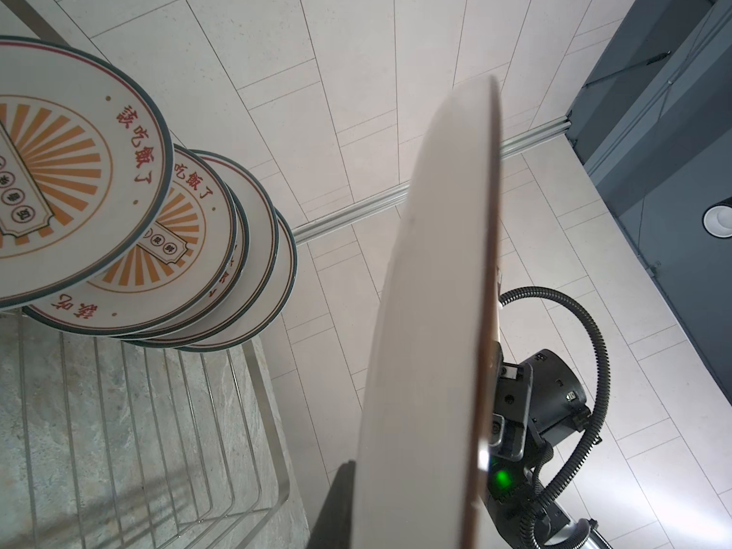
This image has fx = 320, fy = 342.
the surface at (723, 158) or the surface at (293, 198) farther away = the surface at (723, 158)
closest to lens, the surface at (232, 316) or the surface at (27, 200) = the surface at (27, 200)
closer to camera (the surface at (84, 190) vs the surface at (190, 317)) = the surface at (84, 190)
